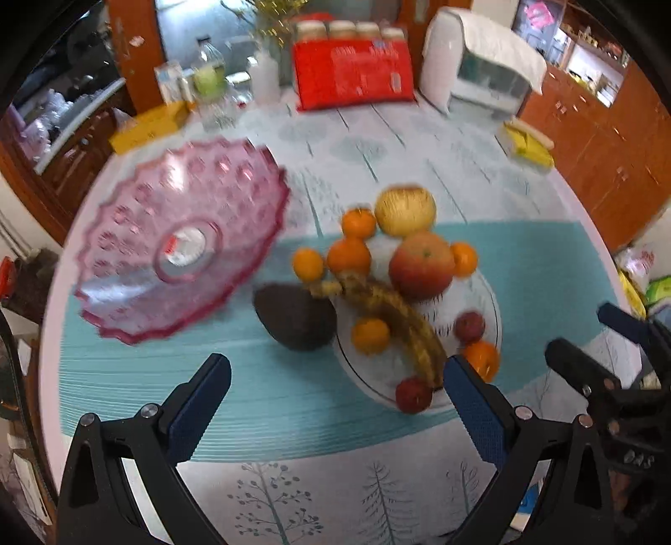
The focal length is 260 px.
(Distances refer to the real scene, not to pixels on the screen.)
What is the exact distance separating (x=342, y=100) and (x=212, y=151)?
0.296 metres

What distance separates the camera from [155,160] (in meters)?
0.272

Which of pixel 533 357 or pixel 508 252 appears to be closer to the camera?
pixel 533 357

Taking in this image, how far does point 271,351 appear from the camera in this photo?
238 millimetres

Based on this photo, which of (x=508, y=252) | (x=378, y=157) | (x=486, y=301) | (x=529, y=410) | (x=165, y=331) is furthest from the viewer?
(x=378, y=157)

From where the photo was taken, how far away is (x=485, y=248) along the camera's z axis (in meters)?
0.310

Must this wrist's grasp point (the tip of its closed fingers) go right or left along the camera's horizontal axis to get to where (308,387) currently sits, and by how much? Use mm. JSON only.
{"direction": "left", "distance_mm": 23}

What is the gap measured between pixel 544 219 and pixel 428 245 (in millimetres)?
337

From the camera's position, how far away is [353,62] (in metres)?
0.371

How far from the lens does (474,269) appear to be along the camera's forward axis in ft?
0.864

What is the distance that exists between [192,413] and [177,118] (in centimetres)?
59.7

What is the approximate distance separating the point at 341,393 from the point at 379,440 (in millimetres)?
59

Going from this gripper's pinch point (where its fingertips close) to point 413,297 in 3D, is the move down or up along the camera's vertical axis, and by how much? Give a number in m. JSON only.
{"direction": "up", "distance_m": 0.023}

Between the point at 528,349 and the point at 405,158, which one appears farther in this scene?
the point at 405,158

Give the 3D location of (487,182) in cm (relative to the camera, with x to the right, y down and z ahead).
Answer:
(27.4, -18.3, 37.9)

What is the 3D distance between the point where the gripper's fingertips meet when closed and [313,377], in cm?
11.3

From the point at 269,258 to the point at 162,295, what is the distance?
0.133 metres

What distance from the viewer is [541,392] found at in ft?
0.725

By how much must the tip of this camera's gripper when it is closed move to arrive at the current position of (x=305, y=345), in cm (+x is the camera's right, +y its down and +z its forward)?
(-2.2, 1.4, 7.3)

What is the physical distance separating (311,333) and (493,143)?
1.958ft

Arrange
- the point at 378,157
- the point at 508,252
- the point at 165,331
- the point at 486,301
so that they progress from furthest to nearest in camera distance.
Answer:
the point at 378,157
the point at 508,252
the point at 486,301
the point at 165,331

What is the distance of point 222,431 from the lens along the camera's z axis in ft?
0.652

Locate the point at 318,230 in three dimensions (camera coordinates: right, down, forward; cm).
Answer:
(-1.9, -6.4, 30.4)

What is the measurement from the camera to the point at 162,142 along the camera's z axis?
401 millimetres

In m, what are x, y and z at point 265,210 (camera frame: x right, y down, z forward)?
(-0.071, -0.077, 0.254)

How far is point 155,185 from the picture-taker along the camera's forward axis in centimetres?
28.2

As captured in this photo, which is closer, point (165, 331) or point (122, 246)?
point (165, 331)
